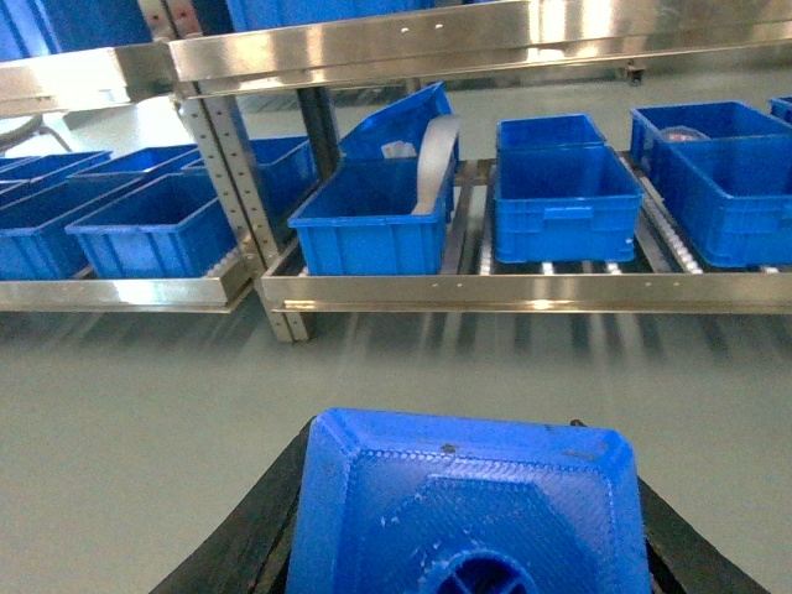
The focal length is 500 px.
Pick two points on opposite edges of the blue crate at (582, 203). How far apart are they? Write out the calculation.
Real size ≈ 31.4 cm
Endpoints: (496, 206), (640, 202)
Apparent size = sqrt((640 - 496)^2 + (206 - 202)^2) = 144 px
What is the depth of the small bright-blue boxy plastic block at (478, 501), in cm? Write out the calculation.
Real size ≈ 4.5 cm
Endpoints: (300, 501), (639, 501)
Apparent size = 639 - 300 = 339 px
Distance = focal length * real size / apparent size = 500 * 4.5 / 339 = 6.6 cm
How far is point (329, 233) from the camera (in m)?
1.18
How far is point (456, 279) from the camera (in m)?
1.17
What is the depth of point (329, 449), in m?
0.07
